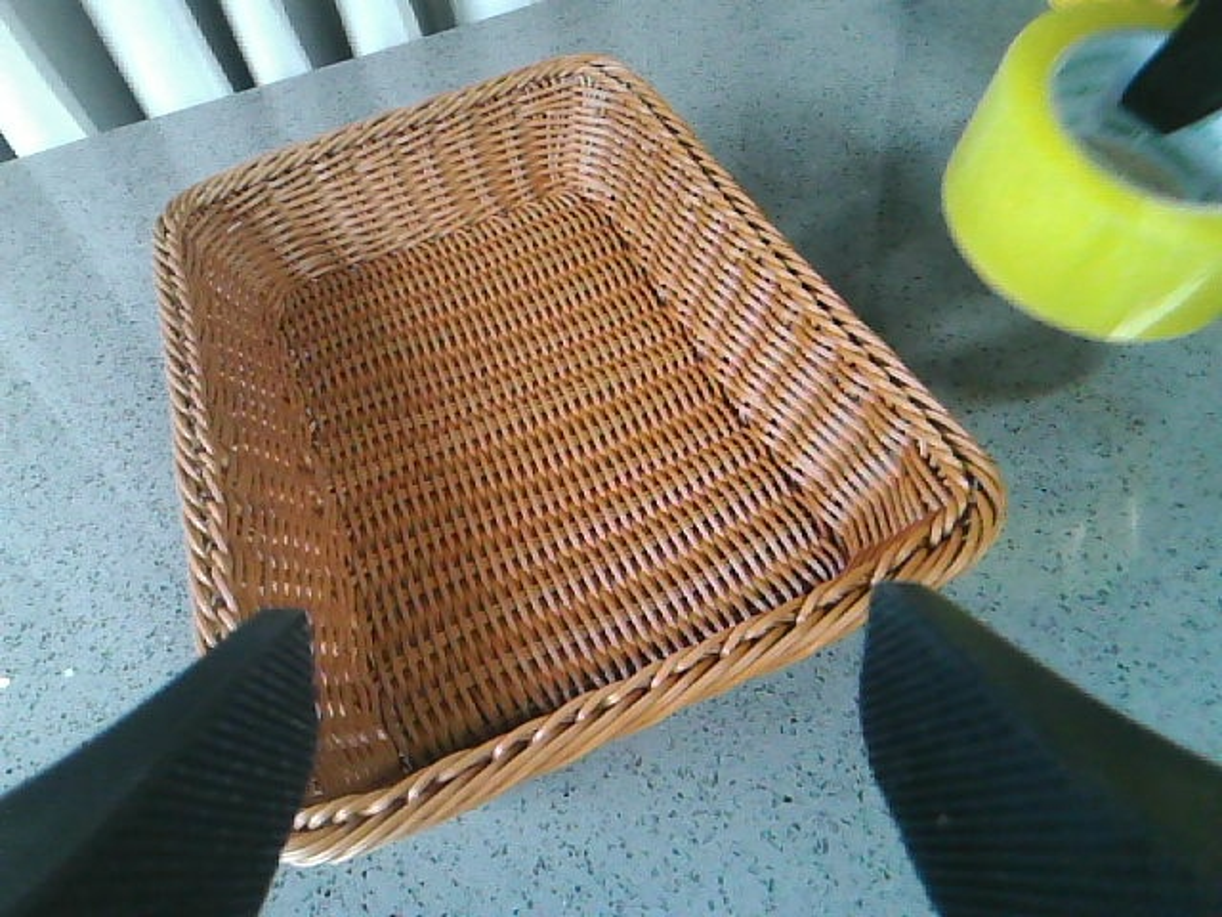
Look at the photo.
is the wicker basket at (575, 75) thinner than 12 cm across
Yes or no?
no

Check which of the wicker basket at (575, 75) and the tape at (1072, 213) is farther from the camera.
the wicker basket

